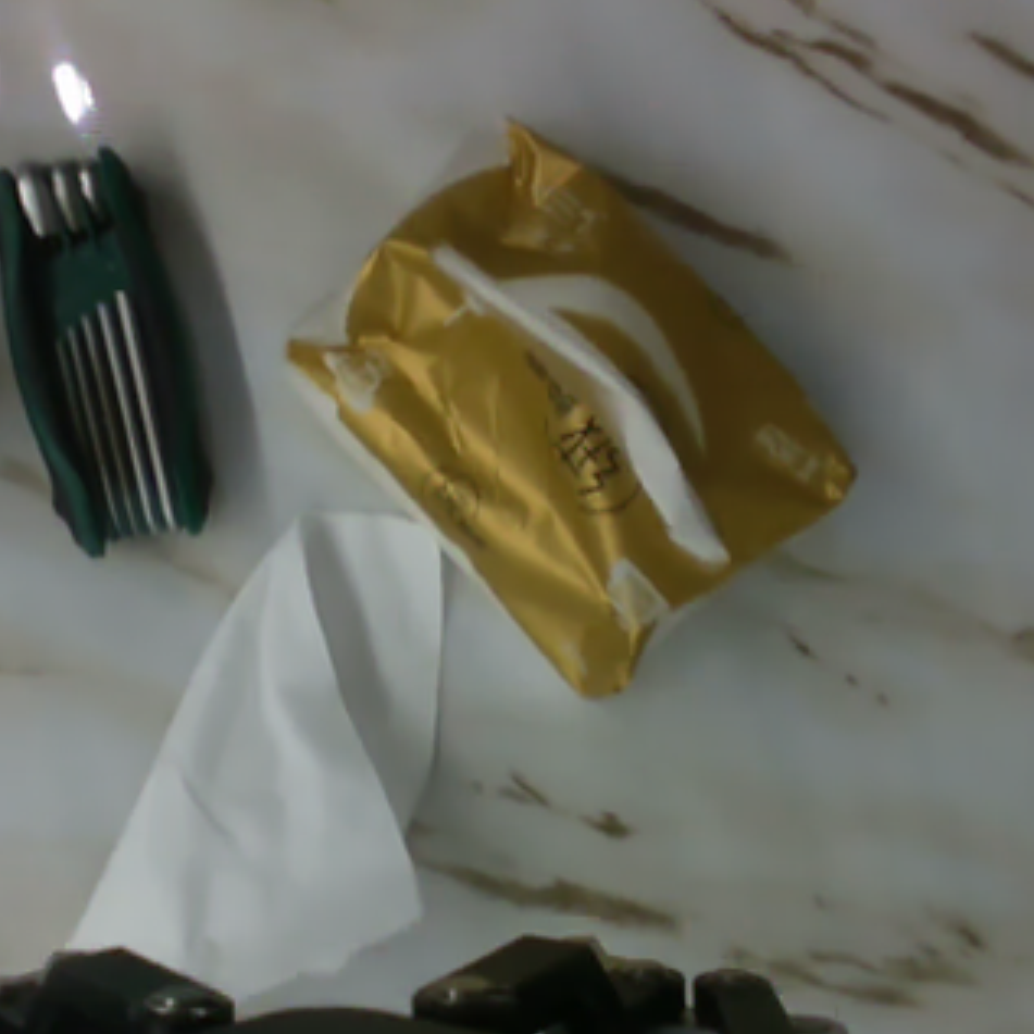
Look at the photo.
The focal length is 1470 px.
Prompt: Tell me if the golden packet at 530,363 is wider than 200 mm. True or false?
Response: false

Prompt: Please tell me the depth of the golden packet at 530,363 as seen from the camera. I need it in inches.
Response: 14.4

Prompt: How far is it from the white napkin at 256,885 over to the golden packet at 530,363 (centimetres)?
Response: 16.8

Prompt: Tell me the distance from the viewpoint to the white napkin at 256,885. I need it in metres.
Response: 0.421

